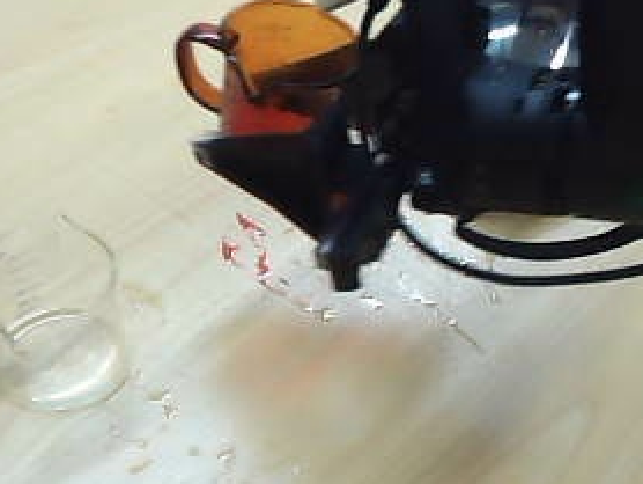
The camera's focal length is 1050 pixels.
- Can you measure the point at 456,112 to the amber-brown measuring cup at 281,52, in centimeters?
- That's roughly 7.5 cm.
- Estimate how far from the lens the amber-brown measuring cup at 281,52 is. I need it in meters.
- 0.413 m or so.
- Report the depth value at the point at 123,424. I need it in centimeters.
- It's 44.9 cm away.
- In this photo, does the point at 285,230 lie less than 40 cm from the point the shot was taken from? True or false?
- false
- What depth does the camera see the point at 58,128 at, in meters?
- Close to 0.591 m.
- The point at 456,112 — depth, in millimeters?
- Its depth is about 386 mm.
